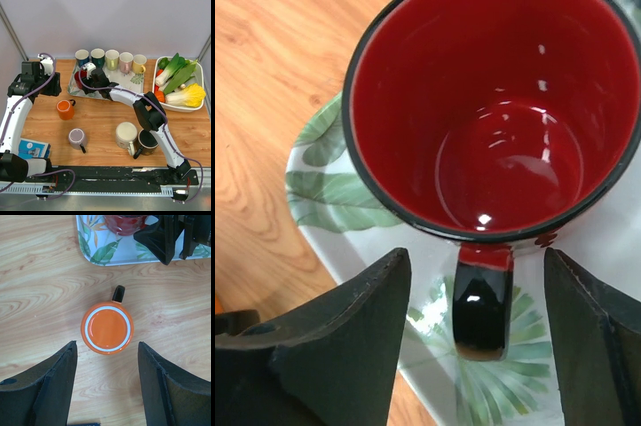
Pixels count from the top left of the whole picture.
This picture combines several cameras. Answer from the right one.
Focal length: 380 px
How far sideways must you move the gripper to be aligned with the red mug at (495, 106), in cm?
1.4 right
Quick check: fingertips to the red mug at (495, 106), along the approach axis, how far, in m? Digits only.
0.062
